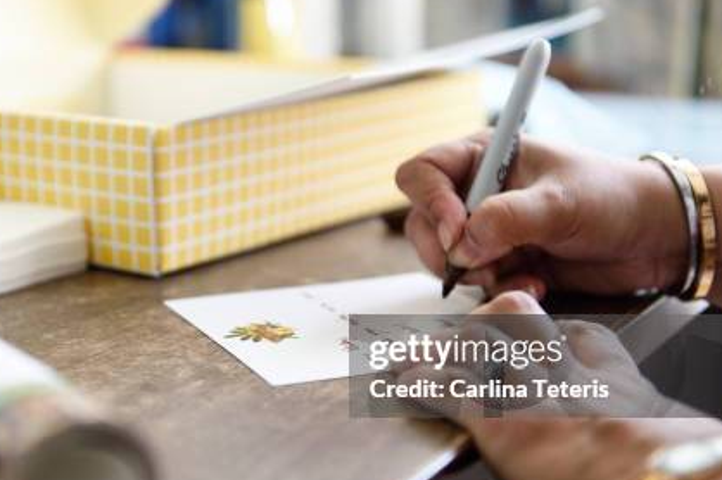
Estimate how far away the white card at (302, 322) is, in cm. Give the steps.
Edge pixels: (191, 324), (479, 293)
Real size: about 20.0 cm
Apparent size = sqrt((479 - 191)^2 + (324 - 293)^2) = 290 px
Focal length: about 940 px
Distance from the camera = focal length * real size / apparent size = 940 * 20.0 / 290 = 64.8 cm
